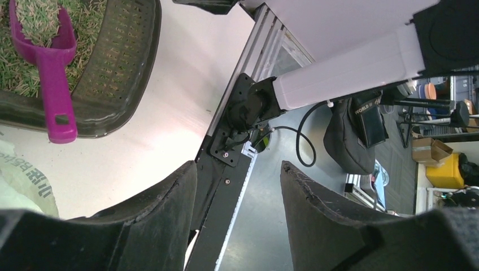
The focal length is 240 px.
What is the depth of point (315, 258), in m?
0.079
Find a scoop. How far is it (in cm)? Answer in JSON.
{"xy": [50, 59], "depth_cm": 25.8}
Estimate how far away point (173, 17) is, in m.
0.450
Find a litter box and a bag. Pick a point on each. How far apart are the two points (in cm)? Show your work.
Litter box: at (108, 90), depth ~ 30.3 cm
Bag: at (348, 152), depth ~ 66.1 cm
Offset in the image plane ~ 47.0 cm
Depth offset = 66.1 - 30.3 = 35.8 cm
Total distance = sqrt(offset in the image plane**2 + depth offset**2) = sqrt(47.0**2 + 35.8**2) = 59.1 cm
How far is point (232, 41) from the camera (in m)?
0.536
